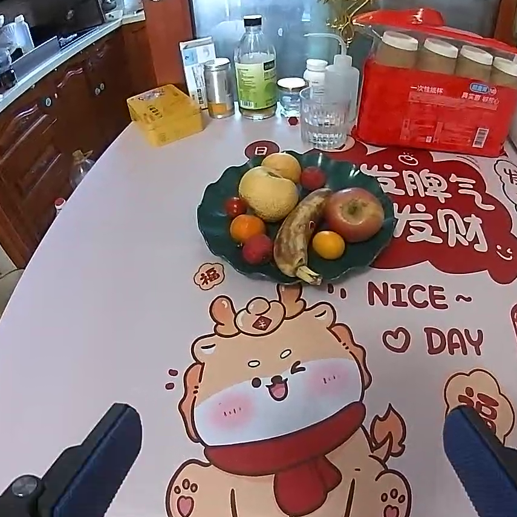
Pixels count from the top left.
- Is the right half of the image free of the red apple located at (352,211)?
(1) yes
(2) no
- 2
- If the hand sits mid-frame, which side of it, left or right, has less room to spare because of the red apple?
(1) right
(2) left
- 1
